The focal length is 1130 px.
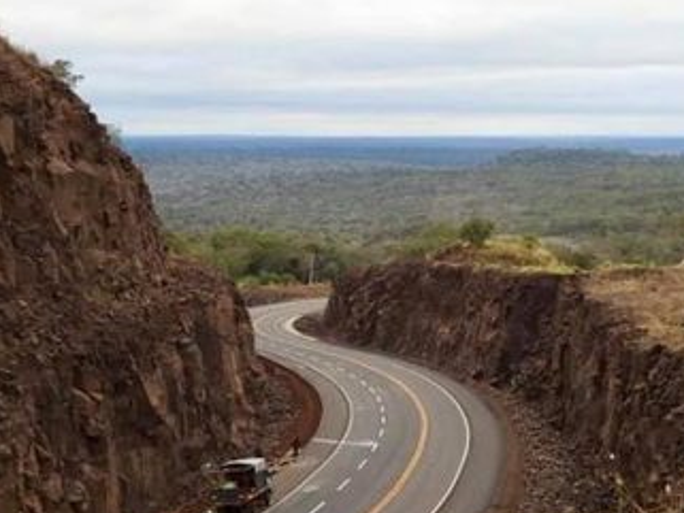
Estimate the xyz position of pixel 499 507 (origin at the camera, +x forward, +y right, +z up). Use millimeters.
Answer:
(35772, 5051, -8055)

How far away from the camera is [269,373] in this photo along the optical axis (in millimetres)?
55976

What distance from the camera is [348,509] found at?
36.2m

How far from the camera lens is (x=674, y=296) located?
4468 centimetres

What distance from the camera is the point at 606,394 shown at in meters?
40.2

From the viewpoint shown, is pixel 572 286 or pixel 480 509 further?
pixel 572 286

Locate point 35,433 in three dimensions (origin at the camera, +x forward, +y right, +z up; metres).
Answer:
(30.55, -8.31, -4.80)

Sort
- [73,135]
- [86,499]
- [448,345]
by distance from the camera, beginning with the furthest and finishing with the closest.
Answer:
[448,345] → [73,135] → [86,499]

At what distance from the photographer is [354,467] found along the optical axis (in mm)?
41557

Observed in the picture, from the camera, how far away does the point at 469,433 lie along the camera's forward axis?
46.1 m

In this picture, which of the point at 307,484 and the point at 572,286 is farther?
the point at 572,286

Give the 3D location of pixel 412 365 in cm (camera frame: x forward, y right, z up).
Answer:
(6393, 400, -619)

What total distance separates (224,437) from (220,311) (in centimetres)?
553

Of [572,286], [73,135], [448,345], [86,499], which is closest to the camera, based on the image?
[86,499]

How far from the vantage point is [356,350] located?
69.0m

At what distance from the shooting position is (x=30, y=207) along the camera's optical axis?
34325 millimetres

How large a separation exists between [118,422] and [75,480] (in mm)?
3056

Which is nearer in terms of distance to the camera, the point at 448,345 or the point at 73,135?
the point at 73,135

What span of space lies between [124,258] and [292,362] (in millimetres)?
25425

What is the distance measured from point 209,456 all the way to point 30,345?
1036cm

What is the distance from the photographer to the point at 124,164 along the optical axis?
138ft

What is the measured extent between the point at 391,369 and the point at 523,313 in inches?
355

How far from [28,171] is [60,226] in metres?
1.93
